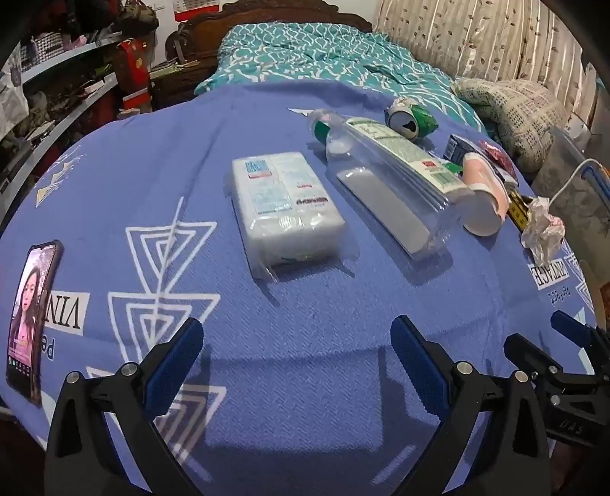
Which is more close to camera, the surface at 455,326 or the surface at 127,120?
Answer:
surface at 455,326
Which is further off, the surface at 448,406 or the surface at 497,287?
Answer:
surface at 497,287
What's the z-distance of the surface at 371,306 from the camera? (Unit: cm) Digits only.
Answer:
14.6
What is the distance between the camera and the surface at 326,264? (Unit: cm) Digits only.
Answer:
16.2
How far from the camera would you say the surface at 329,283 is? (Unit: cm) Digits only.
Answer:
15.4
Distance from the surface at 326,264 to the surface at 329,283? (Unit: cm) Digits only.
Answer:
1.5
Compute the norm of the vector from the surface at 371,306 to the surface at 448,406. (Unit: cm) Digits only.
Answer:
9.6
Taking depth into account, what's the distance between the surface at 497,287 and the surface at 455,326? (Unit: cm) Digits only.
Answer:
7.9
